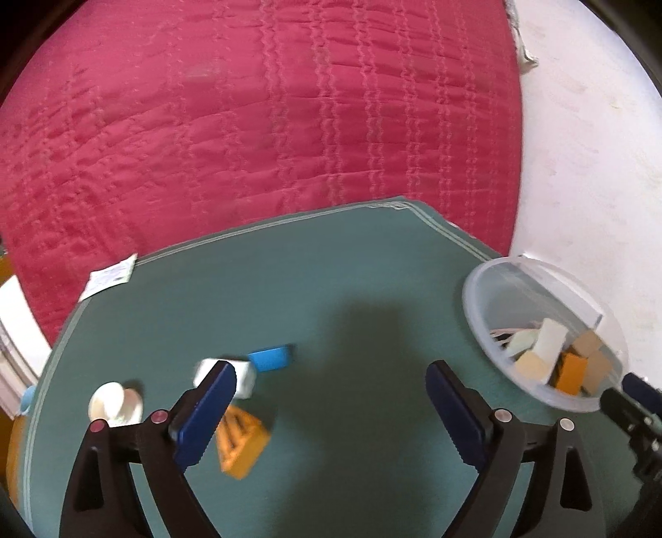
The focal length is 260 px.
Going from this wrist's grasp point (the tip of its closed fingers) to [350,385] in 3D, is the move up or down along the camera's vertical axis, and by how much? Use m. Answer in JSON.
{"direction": "down", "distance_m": 0.043}

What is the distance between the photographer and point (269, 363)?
209 mm

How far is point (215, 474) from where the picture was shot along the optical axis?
0.135 meters

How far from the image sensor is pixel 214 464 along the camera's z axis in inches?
5.58

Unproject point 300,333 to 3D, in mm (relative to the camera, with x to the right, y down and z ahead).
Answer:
(-31, 43, 250)

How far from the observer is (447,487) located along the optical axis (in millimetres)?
119

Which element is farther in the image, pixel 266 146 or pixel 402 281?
pixel 266 146

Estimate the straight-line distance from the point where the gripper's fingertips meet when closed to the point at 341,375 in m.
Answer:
0.086

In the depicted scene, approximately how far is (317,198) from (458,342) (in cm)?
42.3

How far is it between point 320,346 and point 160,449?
0.191 m

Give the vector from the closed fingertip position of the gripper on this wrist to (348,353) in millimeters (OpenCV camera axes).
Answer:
(15, 22, 96)

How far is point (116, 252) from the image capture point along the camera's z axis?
0.427 metres

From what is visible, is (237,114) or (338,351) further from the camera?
(237,114)

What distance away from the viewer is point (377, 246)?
1.250 feet

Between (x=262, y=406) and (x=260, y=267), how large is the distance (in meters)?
0.218

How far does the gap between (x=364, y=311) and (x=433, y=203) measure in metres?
0.473

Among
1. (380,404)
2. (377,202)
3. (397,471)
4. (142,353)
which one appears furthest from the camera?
(377,202)

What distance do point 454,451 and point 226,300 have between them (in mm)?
292

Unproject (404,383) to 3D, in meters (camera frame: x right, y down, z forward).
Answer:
(0.060, 0.076, 0.195)

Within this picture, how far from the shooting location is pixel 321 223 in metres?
0.466

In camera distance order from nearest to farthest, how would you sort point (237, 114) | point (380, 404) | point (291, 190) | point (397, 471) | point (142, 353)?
1. point (397, 471)
2. point (380, 404)
3. point (142, 353)
4. point (237, 114)
5. point (291, 190)

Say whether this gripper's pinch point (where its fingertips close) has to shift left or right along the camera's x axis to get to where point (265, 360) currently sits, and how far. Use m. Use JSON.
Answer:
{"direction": "left", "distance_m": 0.056}

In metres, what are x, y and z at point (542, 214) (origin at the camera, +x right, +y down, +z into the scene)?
(0.720, -0.259, 0.623)

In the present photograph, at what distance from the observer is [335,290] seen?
0.989ft

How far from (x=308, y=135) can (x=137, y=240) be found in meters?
0.433

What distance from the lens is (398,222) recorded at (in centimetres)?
45.0

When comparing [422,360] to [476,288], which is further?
[476,288]
